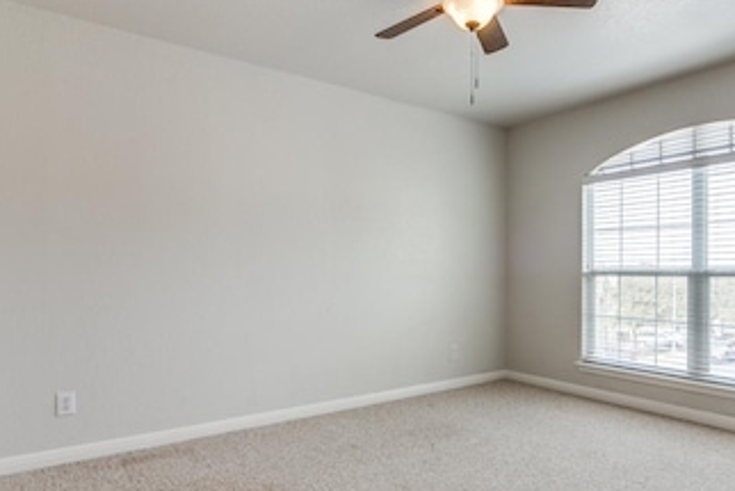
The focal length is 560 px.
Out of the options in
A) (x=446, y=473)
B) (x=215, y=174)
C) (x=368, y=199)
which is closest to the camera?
(x=446, y=473)

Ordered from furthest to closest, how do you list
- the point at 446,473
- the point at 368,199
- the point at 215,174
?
the point at 368,199 → the point at 215,174 → the point at 446,473

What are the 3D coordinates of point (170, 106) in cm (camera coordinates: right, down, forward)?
(-119, -85, 368)

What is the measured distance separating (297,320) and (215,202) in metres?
1.02

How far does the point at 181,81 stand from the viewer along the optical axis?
3.72m

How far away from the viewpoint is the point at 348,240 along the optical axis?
4435 mm

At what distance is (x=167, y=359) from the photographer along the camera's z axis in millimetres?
3623

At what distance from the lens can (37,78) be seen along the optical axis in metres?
3.30

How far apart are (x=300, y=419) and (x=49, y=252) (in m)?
1.90

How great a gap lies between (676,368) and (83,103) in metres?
4.27

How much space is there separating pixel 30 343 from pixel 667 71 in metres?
4.31

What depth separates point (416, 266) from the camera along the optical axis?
4.82 metres

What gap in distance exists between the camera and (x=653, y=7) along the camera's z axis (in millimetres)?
2891

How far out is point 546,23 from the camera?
311 centimetres

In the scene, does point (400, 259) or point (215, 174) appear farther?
point (400, 259)

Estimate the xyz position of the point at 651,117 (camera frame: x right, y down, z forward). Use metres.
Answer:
(2.16, -0.96, 4.07)

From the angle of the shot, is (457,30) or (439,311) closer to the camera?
(457,30)

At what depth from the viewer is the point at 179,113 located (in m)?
3.71

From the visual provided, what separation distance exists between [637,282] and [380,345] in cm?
213

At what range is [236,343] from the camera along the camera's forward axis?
3885 millimetres

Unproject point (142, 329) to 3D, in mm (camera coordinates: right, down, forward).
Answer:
(-1333, 524, 3550)

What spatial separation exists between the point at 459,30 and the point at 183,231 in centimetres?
210

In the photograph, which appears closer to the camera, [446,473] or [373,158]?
[446,473]
